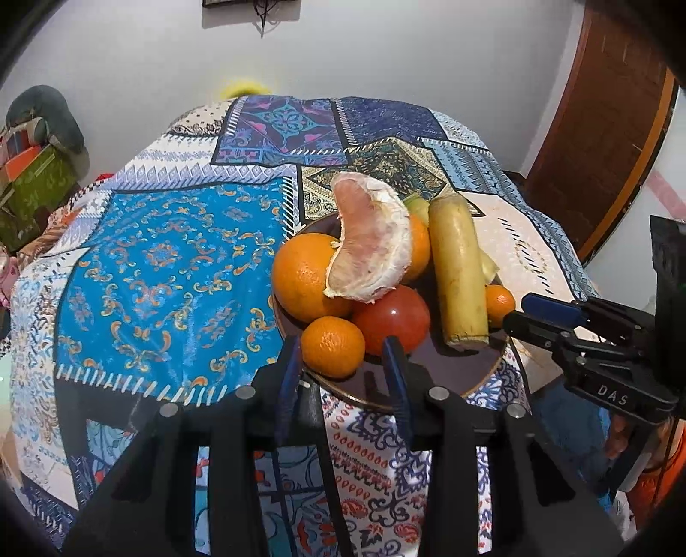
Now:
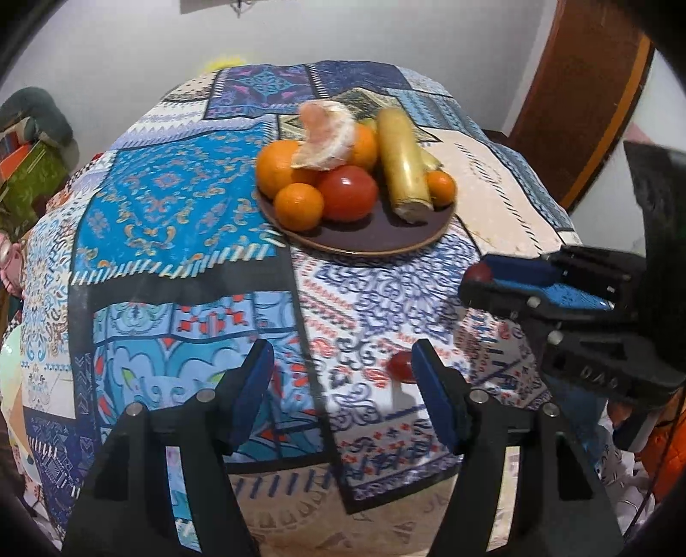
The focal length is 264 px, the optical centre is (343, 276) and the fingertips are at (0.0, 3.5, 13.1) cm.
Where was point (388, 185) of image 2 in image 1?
[441, 306]
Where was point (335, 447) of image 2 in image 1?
out of view
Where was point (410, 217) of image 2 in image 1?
[460, 348]
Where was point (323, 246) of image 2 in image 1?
[360, 400]
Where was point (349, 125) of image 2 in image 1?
[403, 232]
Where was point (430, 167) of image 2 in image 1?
[487, 276]
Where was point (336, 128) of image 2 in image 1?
[386, 234]
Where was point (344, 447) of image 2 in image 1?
out of view
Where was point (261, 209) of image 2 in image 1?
[279, 325]
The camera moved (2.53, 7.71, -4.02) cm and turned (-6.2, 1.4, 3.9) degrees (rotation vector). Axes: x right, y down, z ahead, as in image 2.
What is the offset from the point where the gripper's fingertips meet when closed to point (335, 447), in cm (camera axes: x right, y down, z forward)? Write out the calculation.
In image 1: out of view, so can't triangulate
Depth by eye ≈ 12.5 cm
Right of the camera ≈ -0.4 cm
Down from the camera ≈ 9.5 cm
Offset = (right, down, depth) − fingertips = (-0.4, 9.5, 12.5) − (0.0, 3.5, 13.1) = (-0.4, 6.0, -0.6) cm
Would the fingertips close on that exact spot? no
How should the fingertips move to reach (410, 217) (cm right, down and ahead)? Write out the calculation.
In image 1: (460, 348)
Lens distortion: too large to triangulate
Depth by eye ≈ 21.7 cm
Right of the camera ≈ 5.7 cm
Down from the camera ≈ -5.0 cm
Offset = (right, down, depth) − fingertips = (5.7, -5.0, 21.7) − (0.0, 3.5, 13.1) = (5.7, -8.5, 8.6) cm
Would the fingertips close on that exact spot? no
